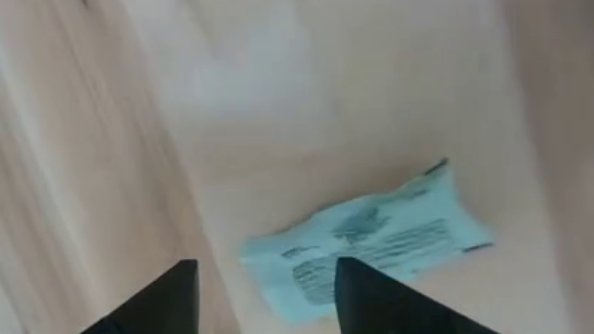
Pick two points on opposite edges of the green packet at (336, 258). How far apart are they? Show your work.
Actual size ≈ 6.1 cm
Edges: (262, 289), (461, 207)
Size in pixels = √((461 - 262)² + (289 - 207)²) = 215 px
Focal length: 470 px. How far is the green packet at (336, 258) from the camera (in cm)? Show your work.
Distance from the camera = focal length × actual size / size in pixels = 470 × 6.1 / 215 = 13.3 cm
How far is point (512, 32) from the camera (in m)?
0.111
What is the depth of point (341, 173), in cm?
13.0
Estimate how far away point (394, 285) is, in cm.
8.8
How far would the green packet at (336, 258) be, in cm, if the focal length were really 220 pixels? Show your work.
Distance from the camera = focal length × actual size / size in pixels = 220 × 6.1 / 215 = 6.2 cm
